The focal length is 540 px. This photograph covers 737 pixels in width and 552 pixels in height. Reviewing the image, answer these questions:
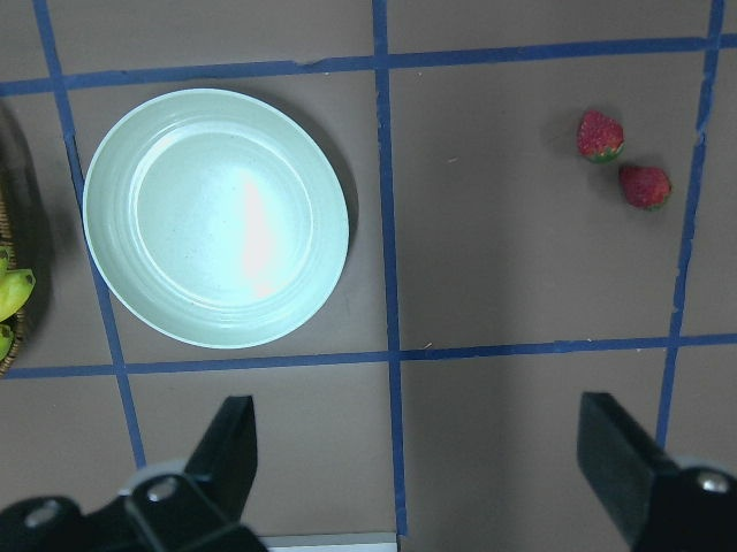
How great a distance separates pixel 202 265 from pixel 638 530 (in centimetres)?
38.4

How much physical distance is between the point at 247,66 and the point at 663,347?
0.410m

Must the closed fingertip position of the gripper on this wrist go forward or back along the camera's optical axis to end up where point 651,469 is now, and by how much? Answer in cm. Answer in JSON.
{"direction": "back", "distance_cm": 5.2}

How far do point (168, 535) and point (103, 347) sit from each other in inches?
17.02

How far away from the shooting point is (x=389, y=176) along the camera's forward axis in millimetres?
416

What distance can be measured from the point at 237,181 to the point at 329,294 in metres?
0.117

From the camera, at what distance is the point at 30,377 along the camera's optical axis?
0.473 meters

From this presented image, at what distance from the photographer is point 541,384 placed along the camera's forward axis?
474mm

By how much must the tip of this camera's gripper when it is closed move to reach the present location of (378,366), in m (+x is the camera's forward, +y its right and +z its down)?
(0.310, -0.011, 0.042)

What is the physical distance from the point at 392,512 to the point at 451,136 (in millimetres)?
356

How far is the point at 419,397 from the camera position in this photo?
0.479 meters

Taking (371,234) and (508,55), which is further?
(371,234)

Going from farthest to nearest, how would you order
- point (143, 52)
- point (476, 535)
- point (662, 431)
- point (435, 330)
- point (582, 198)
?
point (476, 535) > point (662, 431) > point (435, 330) > point (582, 198) > point (143, 52)

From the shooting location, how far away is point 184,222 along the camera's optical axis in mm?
422

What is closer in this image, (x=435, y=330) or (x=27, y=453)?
(x=435, y=330)

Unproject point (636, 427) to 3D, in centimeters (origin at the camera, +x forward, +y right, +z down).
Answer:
(12.2, 5.9, 3.5)

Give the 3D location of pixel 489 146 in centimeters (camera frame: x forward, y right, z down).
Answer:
(40.9, 8.5, -9.7)

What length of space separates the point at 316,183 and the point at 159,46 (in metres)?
0.147

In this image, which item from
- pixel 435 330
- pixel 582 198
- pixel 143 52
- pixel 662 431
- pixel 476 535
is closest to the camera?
pixel 143 52

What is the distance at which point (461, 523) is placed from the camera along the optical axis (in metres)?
0.524

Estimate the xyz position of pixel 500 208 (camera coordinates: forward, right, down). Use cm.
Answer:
(42.4, 9.6, -5.2)

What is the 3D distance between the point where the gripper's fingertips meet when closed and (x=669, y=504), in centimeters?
7.5

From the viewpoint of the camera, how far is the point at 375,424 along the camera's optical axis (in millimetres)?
488

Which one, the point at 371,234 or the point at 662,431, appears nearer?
the point at 371,234

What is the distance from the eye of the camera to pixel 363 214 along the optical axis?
42.5 centimetres

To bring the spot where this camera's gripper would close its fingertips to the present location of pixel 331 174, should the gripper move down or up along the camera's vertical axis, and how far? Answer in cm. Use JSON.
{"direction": "up", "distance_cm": 11.1}

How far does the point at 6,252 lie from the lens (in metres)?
0.364
